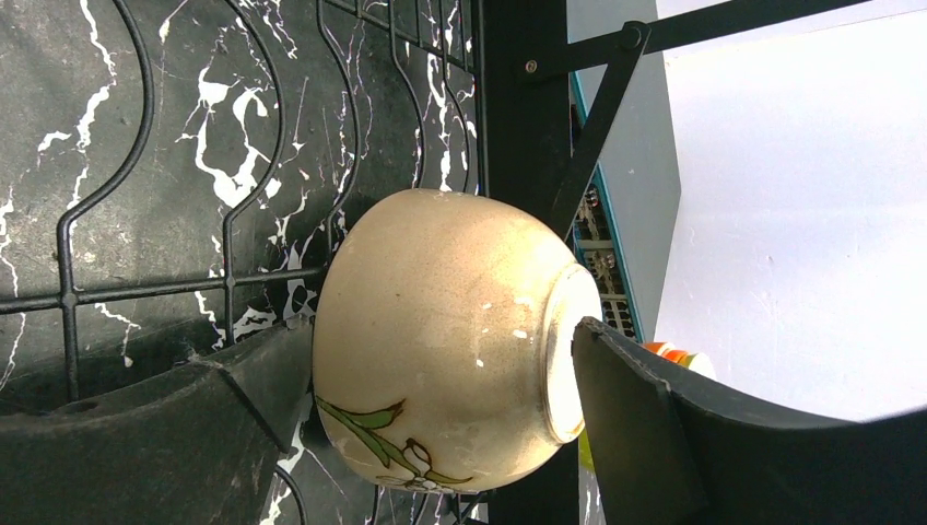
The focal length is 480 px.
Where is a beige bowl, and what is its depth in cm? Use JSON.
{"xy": [458, 298], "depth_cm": 13.3}
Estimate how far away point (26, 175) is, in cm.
11.0
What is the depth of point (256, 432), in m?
0.11
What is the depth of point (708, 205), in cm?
63.5
